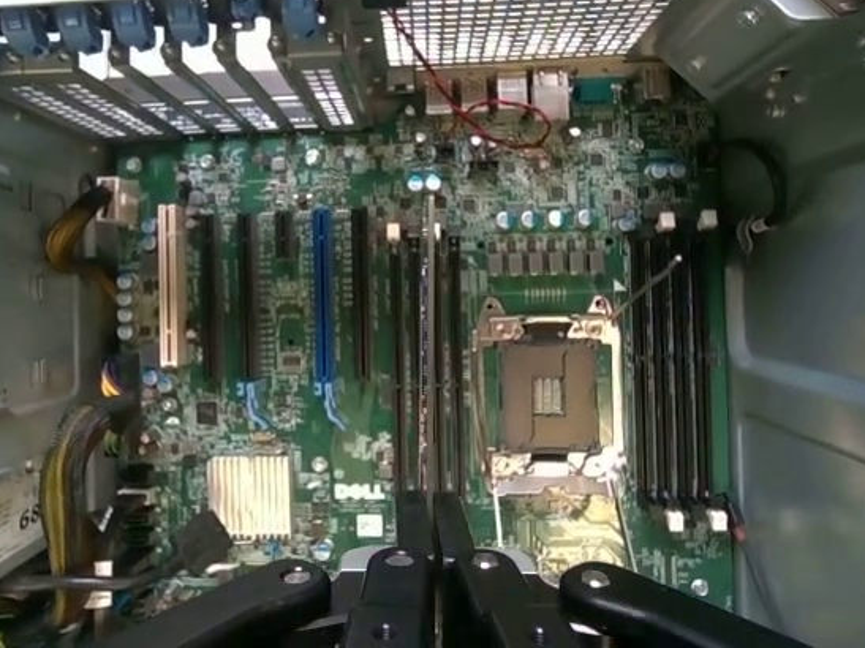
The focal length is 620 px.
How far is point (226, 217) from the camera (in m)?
0.340
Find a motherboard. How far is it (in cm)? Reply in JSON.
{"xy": [269, 411], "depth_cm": 33.7}
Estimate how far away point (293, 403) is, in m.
0.336
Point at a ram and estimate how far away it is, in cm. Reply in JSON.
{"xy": [426, 348], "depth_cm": 32.8}
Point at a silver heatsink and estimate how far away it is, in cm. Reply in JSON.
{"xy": [249, 495], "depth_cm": 32.8}
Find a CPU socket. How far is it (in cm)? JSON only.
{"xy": [549, 395], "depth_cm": 32.4}
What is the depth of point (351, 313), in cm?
33.4
